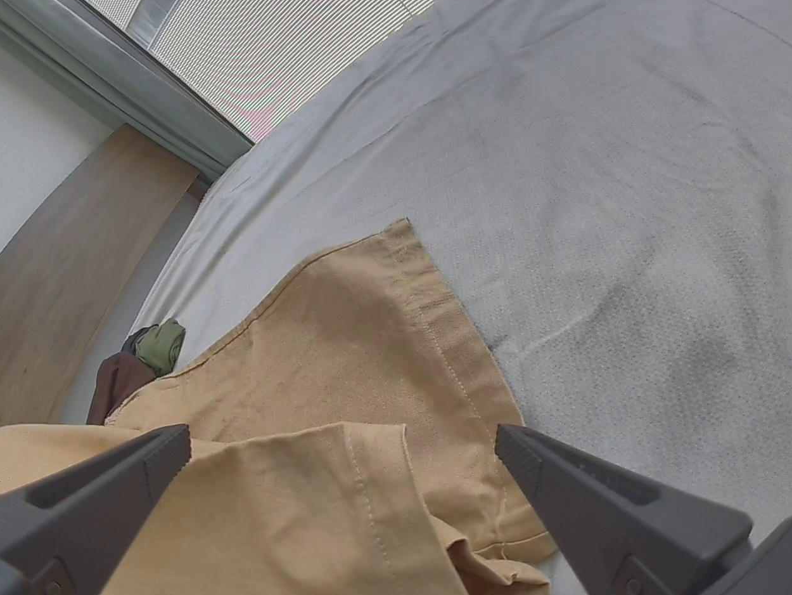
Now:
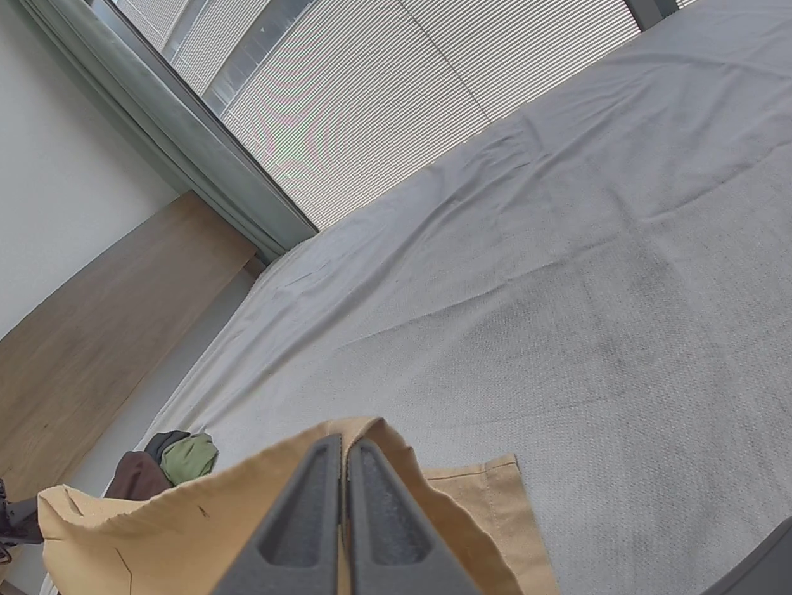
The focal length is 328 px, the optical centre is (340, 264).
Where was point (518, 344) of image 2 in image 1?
[410, 154]
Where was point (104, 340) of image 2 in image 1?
[64, 278]
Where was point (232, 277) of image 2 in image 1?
[177, 200]
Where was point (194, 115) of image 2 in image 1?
[120, 48]
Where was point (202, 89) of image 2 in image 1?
[124, 23]
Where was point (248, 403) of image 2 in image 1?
[205, 284]
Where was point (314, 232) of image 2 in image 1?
[251, 145]
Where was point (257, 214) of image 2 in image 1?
[194, 135]
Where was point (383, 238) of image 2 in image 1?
[311, 127]
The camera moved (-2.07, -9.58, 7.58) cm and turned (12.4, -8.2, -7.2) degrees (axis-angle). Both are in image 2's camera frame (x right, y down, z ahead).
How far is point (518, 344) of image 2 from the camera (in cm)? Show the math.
Match in image 1: (410, 154)
Lens distortion: too large to triangulate
Estimated depth ≈ 24.8 cm
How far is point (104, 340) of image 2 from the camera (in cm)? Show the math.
Match in image 1: (64, 278)
Lens distortion: too large to triangulate
Estimated depth ≈ 85.1 cm
